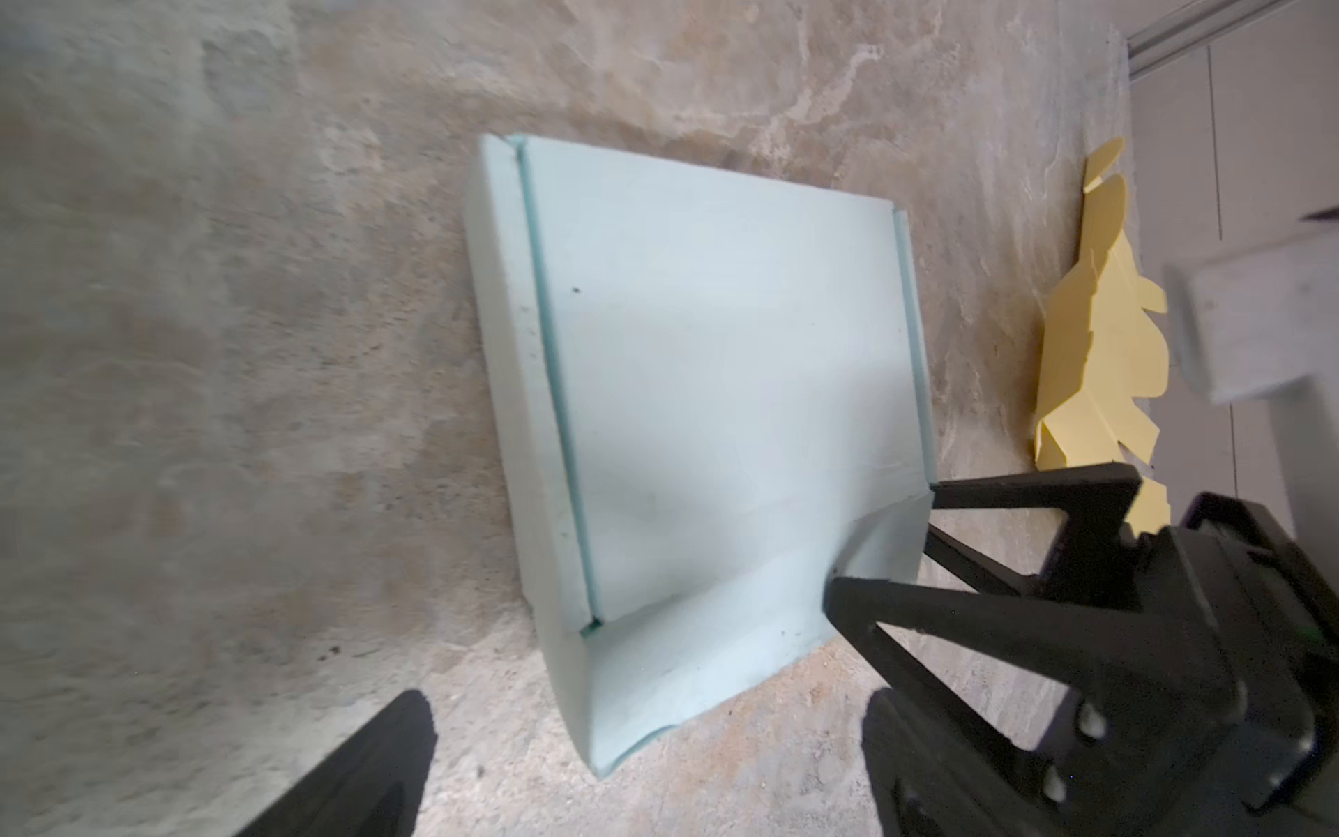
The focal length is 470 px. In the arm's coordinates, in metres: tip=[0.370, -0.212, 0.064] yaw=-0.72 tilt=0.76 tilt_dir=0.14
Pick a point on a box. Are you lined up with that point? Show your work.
Box: pixel (724, 363)
Where the gripper would land if it went straight down: (600, 684)
Error right in the image ≈ 0.034 m
Error up in the image ≈ 0.075 m
Image right, in the arm's axes = (cos(yaw), sin(yaw)) = (cos(-0.72), sin(-0.72)) = (0.752, -0.659)
Image up, in the arm's axes = (-sin(yaw), cos(yaw)) = (0.659, 0.752)
Move = error right · image right + error up · image up = 0.034 · (0.752, -0.659) + 0.075 · (0.659, 0.752) = (0.075, 0.034) m
New position = tip + move = (0.370, -0.212) + (0.075, 0.034) = (0.445, -0.178) m
Length of the move = √(0.075² + 0.034²) = 0.082 m
Lined up (within 0.02 m)? 0.082 ≥ 0.02, so no
